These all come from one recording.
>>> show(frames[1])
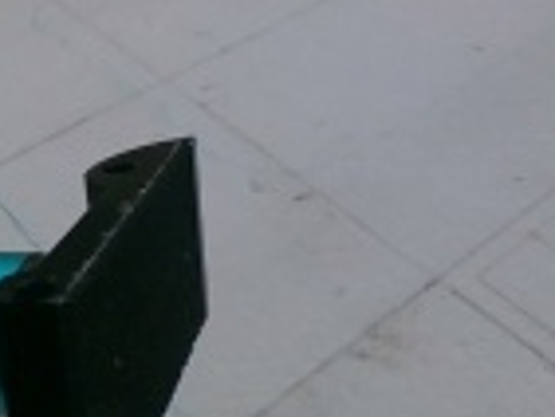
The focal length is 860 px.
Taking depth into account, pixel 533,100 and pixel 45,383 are 198 millimeters apart.
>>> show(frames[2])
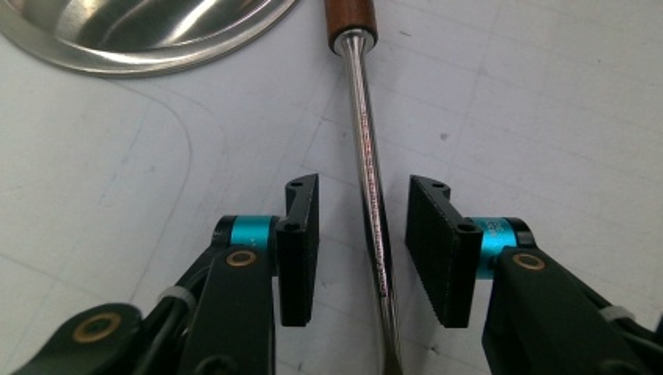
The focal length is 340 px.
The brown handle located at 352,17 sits 109 millimeters from the camera.
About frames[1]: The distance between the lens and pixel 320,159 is 238 millimeters.
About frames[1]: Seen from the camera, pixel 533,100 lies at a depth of 242 millimeters.
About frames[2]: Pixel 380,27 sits 131 millimeters from the camera.
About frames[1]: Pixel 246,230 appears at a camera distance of 222 millimeters.
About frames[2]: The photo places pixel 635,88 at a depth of 124 millimeters.
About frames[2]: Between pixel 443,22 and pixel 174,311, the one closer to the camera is pixel 174,311.
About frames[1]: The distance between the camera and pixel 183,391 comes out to 188 millimeters.
